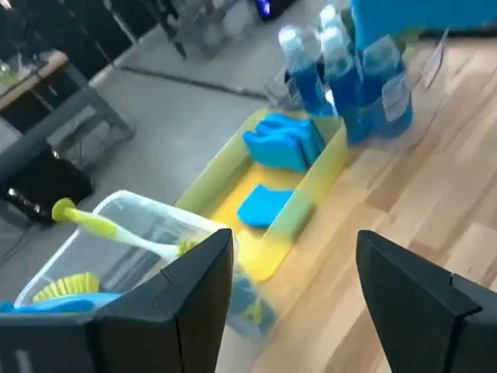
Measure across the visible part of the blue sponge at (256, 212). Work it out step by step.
Real span ≈ 6.5 cm
Edge pixels: (248, 225), (272, 191)
Apparent span = √((272 − 248)² + (225 − 191)²) = 42 px
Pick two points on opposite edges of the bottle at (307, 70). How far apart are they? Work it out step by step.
Real span ≈ 4.1 cm
Edge pixels: (291, 77), (316, 67)
Apparent span = √((316 − 291)² + (77 − 67)²) = 27 px
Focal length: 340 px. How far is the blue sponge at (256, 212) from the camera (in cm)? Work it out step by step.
Depth = focal length × real span ÷ apparent span = 340 × 6.5 ÷ 42 = 52.6 cm
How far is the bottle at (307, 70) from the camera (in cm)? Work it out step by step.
Depth = focal length × real span ÷ apparent span = 340 × 4.1 ÷ 27 = 51.6 cm
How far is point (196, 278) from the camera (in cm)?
7.2
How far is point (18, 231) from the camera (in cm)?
262.4
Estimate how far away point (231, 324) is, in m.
0.362
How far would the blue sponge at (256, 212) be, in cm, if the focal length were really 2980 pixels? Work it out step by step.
Depth = focal length × real span ÷ apparent span = 2980 × 6.5 ÷ 42 = 461.2 cm
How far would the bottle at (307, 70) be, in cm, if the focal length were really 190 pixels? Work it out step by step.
Depth = focal length × real span ÷ apparent span = 190 × 4.1 ÷ 27 = 28.9 cm
